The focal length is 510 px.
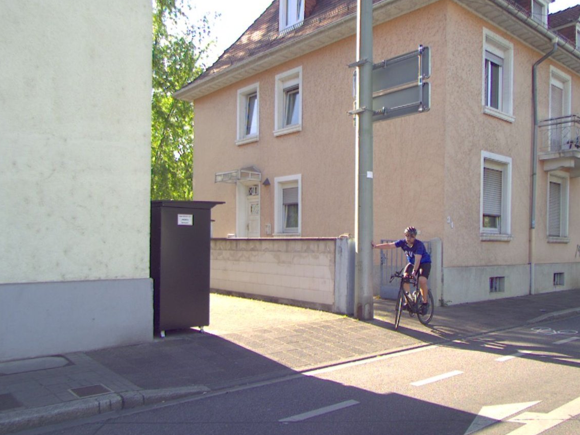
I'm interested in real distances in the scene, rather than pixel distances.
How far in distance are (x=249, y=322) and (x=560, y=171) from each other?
13.0 meters

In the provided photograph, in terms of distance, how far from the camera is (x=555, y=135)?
665 inches

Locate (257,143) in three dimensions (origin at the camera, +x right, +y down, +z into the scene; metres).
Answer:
(-1.14, -2.47, 17.83)

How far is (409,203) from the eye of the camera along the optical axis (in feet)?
42.7

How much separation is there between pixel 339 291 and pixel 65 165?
5.63m

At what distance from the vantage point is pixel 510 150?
47.2 ft

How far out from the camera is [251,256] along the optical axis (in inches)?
482

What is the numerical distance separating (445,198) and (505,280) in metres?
3.63

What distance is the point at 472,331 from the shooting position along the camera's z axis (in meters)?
9.11

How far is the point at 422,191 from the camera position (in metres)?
12.8

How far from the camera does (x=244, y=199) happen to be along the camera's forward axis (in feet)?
61.1

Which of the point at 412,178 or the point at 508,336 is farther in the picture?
the point at 412,178

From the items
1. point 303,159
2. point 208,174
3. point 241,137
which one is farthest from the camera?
point 208,174

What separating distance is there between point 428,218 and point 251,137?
302 inches

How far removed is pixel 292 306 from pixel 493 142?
24.1 ft

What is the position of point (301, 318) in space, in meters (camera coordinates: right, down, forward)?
(0.20, 1.75, 9.05)

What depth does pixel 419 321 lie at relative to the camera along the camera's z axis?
9.57 meters

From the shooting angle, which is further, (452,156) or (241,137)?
(241,137)

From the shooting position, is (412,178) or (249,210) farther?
(249,210)

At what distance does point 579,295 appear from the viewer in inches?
577

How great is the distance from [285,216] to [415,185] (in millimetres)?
5328

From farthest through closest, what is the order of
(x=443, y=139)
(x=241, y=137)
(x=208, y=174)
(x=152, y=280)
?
(x=208, y=174)
(x=241, y=137)
(x=443, y=139)
(x=152, y=280)

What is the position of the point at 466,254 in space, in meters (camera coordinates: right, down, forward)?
(4.43, 0.90, 12.82)
